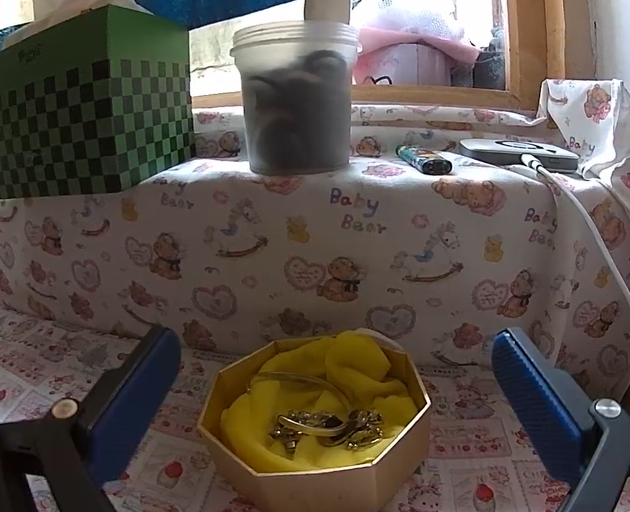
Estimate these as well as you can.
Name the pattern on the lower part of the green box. Dark checkered squares
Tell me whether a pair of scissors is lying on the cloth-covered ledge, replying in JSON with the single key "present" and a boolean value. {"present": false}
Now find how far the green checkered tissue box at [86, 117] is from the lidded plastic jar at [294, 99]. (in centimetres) 14.8
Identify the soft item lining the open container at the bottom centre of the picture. Yellow cloth
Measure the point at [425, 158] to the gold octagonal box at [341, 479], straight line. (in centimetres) 20.2
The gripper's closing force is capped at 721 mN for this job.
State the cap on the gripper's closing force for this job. The gripper's closing force is capped at 721 mN.
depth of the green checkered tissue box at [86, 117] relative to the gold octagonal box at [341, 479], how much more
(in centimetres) 6.9
